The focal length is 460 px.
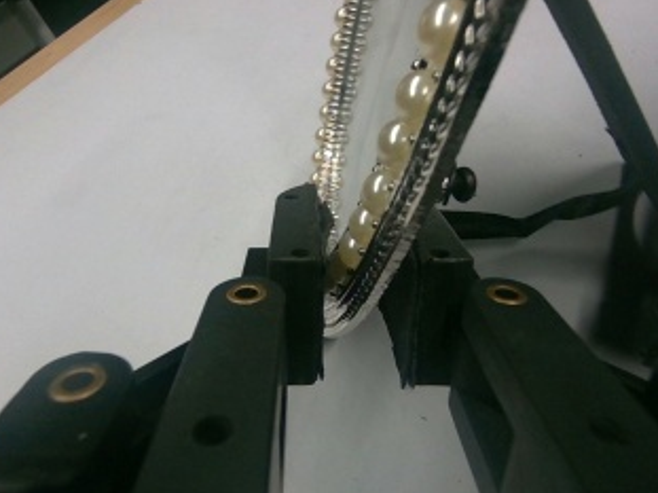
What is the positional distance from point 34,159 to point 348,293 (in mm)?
242

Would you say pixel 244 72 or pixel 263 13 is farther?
pixel 263 13

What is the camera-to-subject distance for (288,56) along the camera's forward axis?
10.64 inches

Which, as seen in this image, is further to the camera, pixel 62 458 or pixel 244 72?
pixel 244 72

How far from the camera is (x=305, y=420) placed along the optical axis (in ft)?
0.44

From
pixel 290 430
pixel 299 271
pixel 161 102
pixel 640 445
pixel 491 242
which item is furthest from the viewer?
pixel 161 102

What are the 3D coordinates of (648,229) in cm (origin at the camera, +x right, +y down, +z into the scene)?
(10.4, -0.5, 15.0)

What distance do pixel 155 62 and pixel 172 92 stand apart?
0.05 meters

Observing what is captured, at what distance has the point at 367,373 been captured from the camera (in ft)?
0.46

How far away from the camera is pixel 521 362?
0.06 m

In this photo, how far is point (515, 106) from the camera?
200 mm

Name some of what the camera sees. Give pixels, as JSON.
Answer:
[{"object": "black stand", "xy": [637, 168]}]

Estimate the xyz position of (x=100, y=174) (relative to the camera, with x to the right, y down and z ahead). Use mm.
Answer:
(-118, -37, 233)

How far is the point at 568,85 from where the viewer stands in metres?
0.20

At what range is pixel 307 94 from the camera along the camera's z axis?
0.24m

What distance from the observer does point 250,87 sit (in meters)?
0.26

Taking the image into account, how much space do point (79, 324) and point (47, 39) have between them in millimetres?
1715

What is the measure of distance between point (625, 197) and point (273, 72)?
18.7 centimetres
